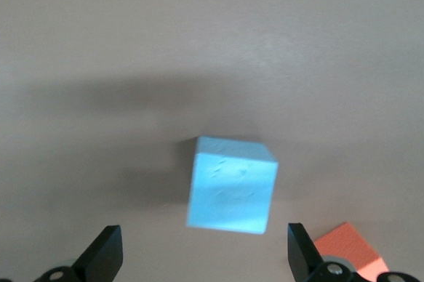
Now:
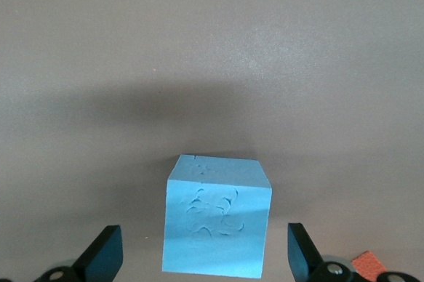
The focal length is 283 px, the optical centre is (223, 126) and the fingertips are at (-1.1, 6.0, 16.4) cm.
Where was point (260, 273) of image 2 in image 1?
[263, 229]
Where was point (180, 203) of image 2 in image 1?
[205, 172]
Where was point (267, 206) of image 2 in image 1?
[272, 177]
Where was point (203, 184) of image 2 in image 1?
[224, 158]
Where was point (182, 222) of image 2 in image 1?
[206, 187]
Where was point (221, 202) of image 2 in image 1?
[237, 173]
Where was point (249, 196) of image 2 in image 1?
[259, 169]
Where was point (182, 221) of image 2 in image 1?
[206, 186]
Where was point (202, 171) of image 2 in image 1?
[220, 149]
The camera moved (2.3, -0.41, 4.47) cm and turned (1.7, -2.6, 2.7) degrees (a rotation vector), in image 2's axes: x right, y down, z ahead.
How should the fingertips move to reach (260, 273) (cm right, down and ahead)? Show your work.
Match in image 1: (263, 229)
Lens distortion: small
Without the rotation = (263, 229) rotated by (-1.7, 2.6, -2.7) degrees = (282, 237)
Disparity in y = 237 - 273 = -36 px
Pixels from centre = 237 - 126 = 111 px
Depth = (focal length * move down - pixels from centre * move ahead) / disparity = (283 * (-0.41) - 111 * 4.47) / (-36) = (-116.03 - 496.17) / (-36) = -612.2 / (-36) = 17.0 cm
Right of the camera = (x - centre x) * depth / focal length = (260 - 223) * 17.0 / 283 = 2.2 cm
Down from the camera = (y - centre y) * depth / focal length = (273 - 126) * 17.0 / 283 = 8.8 cm
From the fingertips = (right, down, depth) - fingertips = (2.2, 8.8, 17.0) - (-1.1, 6.0, 16.4) = (3.3, 2.8, 0.6) cm
Would closing now pinch that exact spot? no
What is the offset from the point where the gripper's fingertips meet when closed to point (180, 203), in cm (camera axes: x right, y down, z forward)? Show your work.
Match in image 1: (205, 172)
Lens distortion: small
Without the rotation = (205, 172) rotated by (-1.7, 2.6, -2.7) degrees = (220, 181)
Disparity in x = 220 - 180 = 40 px
Pixels from centre = 220 - 223 = -3 px
Depth = (focal length * move right - pixels from centre * move ahead) / disparity = (283 * 2.3 - (-3) * 4.47) / 40 = (650.9 - (-13.41)) / 40 = 664.31 / 40 = 16.6 cm
Right of the camera = (x - centre x) * depth / focal length = (180 - 223) * 16.6 / 283 = -2.5 cm
Down from the camera = (y - centre y) * depth / focal length = (203 - 126) * 16.6 / 283 = 4.5 cm
From the fingertips = (right, down, depth) - fingertips = (-2.5, 4.5, 16.6) - (-1.1, 6.0, 16.4) = (-1.4, -1.5, 0.2) cm
Would closing now pinch that exact spot? maybe
